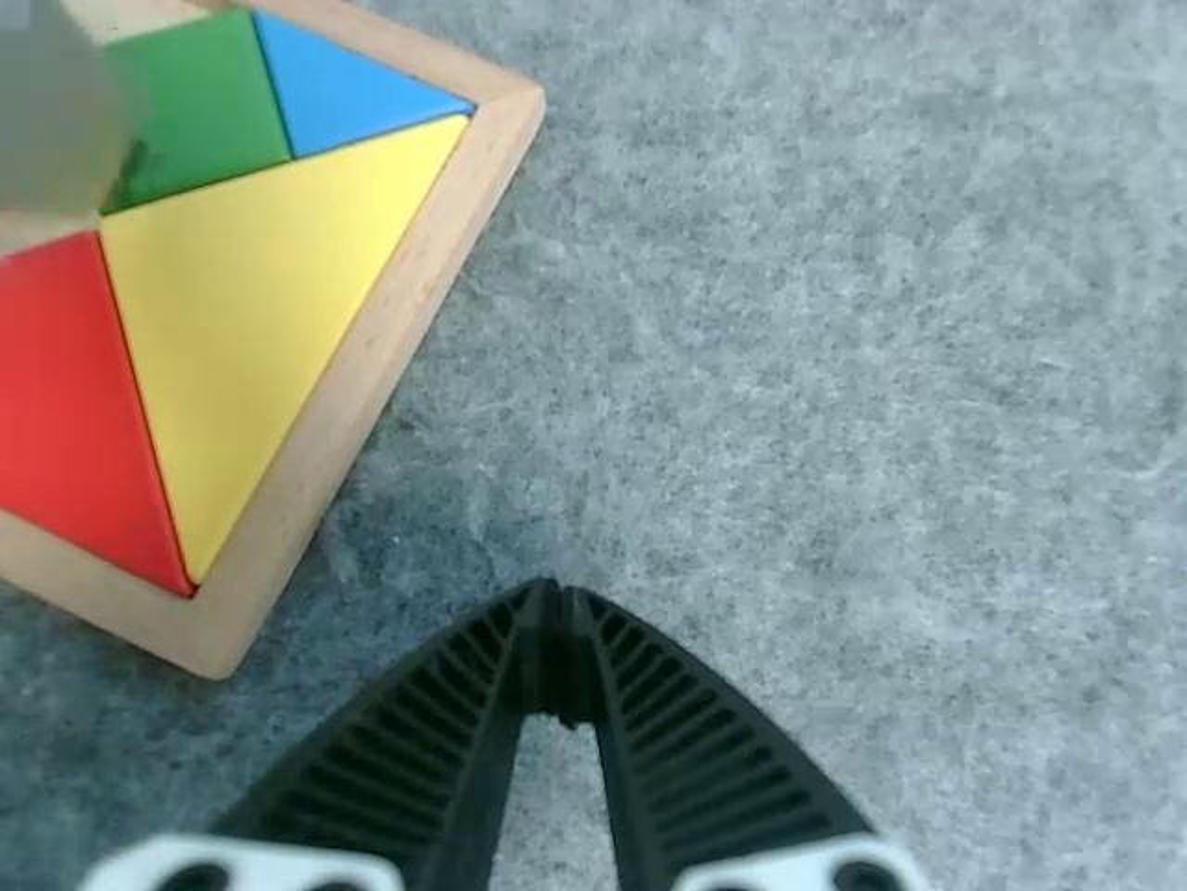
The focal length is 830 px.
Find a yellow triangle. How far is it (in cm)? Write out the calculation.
Position in the image: (245, 277)
Endpoints: (107, 219), (332, 351)
Size in the image = sqrt((332 - 107)**2 + (351 - 219)**2) = 261 px
Actual size ~ 4.7 cm
Depth = focal length * actual size / size in the image = 830 * 4.7 / 261 = 14.9 cm
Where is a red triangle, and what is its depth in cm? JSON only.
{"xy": [80, 474], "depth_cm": 13.5}
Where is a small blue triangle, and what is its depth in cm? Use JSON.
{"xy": [340, 97], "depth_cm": 15.4}
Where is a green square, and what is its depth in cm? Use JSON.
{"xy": [208, 125], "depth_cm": 15.1}
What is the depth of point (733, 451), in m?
0.15
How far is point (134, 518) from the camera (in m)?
0.13
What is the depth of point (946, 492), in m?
0.15
